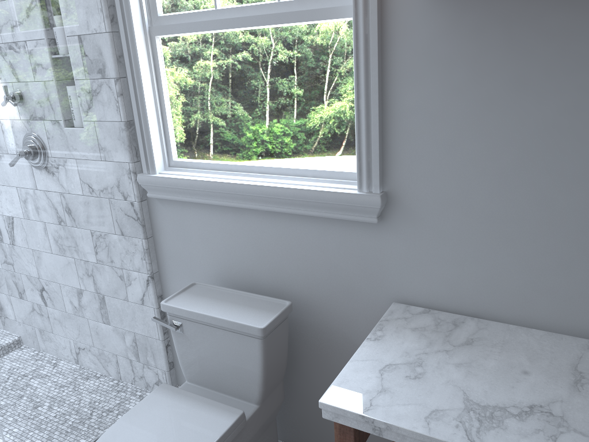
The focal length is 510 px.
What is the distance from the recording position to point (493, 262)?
1464 millimetres

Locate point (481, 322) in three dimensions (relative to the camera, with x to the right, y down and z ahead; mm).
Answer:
(550, 299, 1502)

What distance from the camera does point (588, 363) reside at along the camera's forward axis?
129 centimetres

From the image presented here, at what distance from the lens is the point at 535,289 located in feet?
4.68

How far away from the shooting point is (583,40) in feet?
3.91

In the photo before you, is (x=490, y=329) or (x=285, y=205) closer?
(x=490, y=329)

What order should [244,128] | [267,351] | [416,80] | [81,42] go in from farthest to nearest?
1. [244,128]
2. [81,42]
3. [267,351]
4. [416,80]

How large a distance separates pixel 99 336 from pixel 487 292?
11.9 ft

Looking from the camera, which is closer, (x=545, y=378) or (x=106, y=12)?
(x=545, y=378)

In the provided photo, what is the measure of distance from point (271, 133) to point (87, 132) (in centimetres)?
928

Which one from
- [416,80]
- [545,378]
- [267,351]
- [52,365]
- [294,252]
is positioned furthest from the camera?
[52,365]

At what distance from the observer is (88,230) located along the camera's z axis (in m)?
4.37

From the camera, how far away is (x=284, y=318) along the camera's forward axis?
175 cm

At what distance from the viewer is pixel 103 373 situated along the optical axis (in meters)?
4.31

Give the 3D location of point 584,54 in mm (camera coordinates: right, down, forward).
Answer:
(683, -392, 1200)

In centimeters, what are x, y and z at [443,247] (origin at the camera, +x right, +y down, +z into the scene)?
(45, 8, 152)

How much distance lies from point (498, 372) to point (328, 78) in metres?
12.7

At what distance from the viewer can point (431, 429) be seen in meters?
1.11

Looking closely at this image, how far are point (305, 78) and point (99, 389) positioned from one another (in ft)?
35.2

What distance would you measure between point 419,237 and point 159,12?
4.05ft

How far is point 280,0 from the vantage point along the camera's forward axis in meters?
1.61

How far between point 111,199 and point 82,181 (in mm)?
290

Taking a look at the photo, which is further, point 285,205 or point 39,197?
point 39,197
